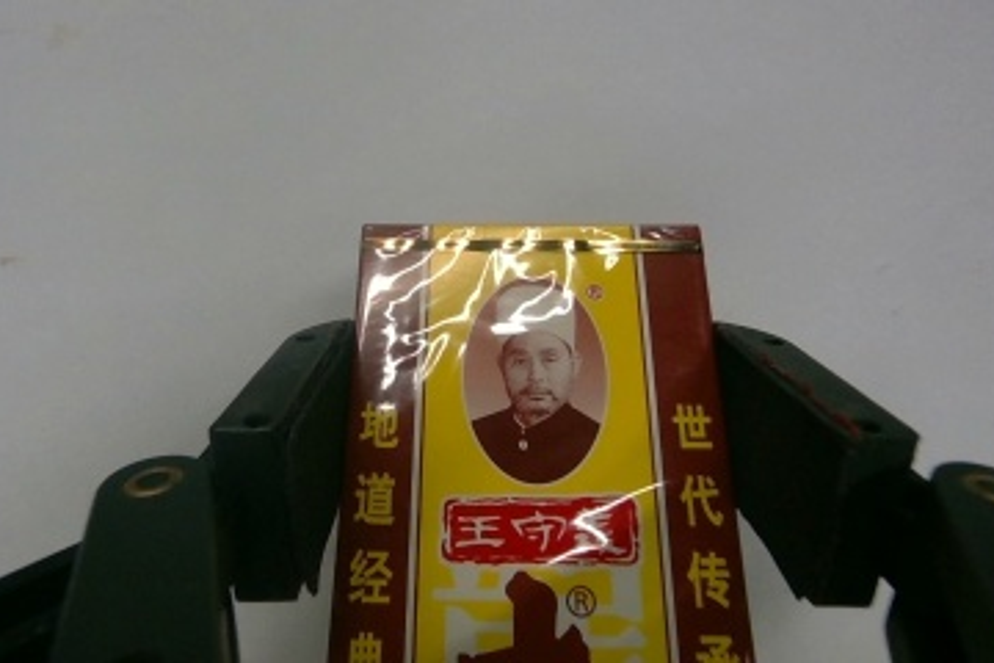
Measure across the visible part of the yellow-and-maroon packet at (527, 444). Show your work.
Actual size ≈ 5.1 cm
Endpoints: (349, 444), (724, 444)
Apparent size = 724 - 349 = 375 px
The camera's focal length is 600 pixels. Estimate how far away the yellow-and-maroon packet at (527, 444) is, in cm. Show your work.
Distance from the camera = focal length * actual size / apparent size = 600 * 5.1 / 375 = 8.2 cm
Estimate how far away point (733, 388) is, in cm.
8.4
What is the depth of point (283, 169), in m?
0.14
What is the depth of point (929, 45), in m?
0.15
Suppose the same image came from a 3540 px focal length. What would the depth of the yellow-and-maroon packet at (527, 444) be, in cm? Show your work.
Distance from the camera = focal length * actual size / apparent size = 3540 * 5.1 / 375 = 48.1 cm
